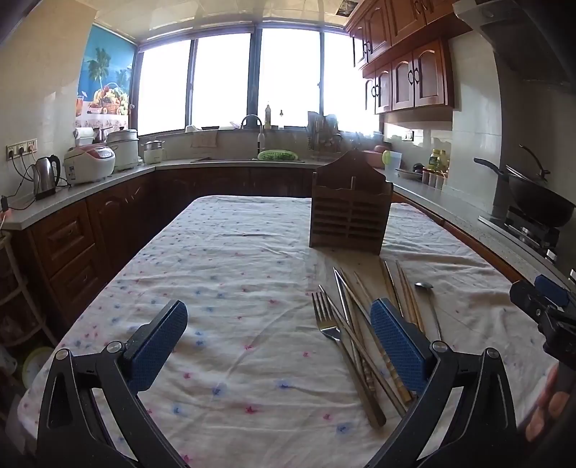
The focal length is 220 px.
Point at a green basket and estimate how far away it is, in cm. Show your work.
Position in the image: (270, 155)
Edge pixels: (257, 155), (297, 155)
Apparent size = 297 - 257 = 40 px
Real size ≈ 28.1 cm
Distance = focal length * real size / apparent size = 220 * 28.1 / 40 = 154.6 cm
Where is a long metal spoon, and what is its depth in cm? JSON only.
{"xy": [427, 286], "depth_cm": 28.5}
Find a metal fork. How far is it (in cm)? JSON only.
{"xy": [327, 324], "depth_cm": 23.5}
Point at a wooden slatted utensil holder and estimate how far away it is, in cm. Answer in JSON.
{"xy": [351, 194], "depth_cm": 36.5}
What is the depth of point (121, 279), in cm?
28.1
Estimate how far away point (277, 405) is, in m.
0.143
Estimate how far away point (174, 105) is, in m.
1.820
